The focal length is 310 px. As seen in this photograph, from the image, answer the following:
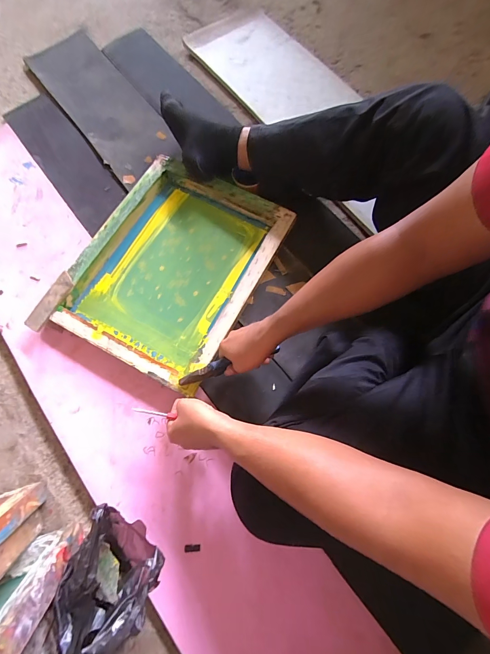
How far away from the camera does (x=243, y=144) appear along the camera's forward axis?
0.66 m

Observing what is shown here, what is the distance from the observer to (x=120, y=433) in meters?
0.59

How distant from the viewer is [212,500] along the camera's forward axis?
552mm

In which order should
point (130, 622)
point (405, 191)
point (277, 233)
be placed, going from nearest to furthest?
point (130, 622)
point (405, 191)
point (277, 233)

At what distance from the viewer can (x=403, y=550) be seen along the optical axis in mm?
262

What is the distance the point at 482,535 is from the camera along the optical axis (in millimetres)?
225

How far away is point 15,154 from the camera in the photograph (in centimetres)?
78.8

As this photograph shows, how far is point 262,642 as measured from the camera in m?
0.47

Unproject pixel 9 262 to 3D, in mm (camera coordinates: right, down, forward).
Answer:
(-533, -146, 696)

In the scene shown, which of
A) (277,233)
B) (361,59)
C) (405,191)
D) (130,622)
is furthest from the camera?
(361,59)

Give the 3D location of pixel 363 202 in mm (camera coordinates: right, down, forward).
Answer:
(260, -273, 679)

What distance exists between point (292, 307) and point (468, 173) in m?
0.25

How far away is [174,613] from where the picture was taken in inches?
18.58

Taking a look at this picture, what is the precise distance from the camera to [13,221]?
0.74 metres

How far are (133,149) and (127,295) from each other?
427mm

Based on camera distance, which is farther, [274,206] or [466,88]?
[466,88]

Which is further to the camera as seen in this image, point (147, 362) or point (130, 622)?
point (147, 362)

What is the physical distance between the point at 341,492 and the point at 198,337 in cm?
41.7

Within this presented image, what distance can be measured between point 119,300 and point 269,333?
37.9cm

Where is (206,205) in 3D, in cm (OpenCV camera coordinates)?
(-9.2, -29.4, 74.8)

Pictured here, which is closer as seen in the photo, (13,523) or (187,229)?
(13,523)

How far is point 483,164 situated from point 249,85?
762mm

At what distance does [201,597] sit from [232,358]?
1.269 feet
